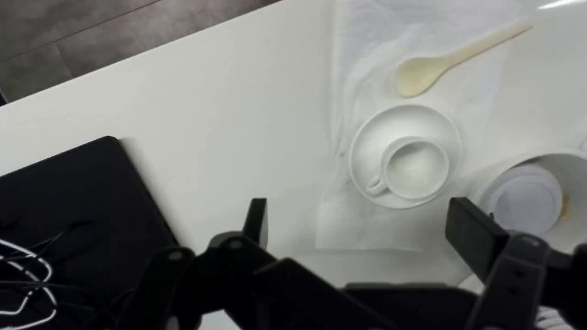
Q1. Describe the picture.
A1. Black gripper fingers reach over a white table holding a white cup on a saucer, a pale spoon, a thin white sheet, a round white container and a flat black object with wires near it.

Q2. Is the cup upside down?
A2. No, it's upright.

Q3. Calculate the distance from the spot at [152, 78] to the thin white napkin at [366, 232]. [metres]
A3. Just about 0.292 m.

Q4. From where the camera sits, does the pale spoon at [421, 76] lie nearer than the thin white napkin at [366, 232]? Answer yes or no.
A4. yes

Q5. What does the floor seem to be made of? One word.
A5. Tile

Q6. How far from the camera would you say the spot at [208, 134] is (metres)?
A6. Looks like 0.370 m.

